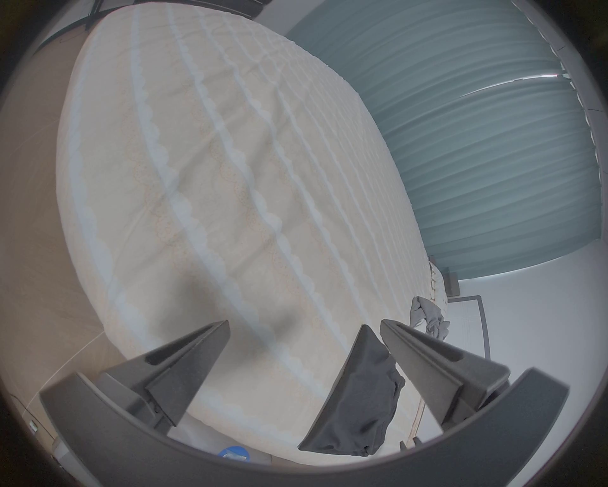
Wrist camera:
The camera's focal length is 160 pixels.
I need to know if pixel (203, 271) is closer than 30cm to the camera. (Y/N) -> Y
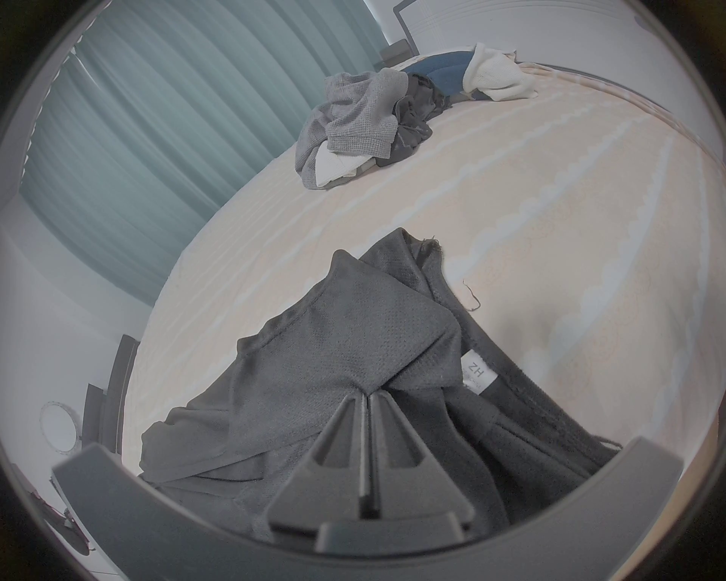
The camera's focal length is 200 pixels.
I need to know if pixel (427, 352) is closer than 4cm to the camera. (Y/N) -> N
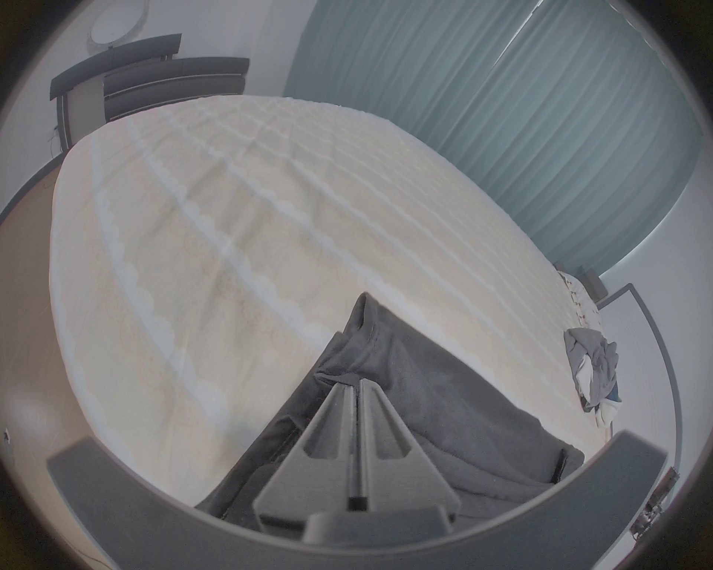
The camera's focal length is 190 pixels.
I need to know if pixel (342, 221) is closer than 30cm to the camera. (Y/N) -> Y
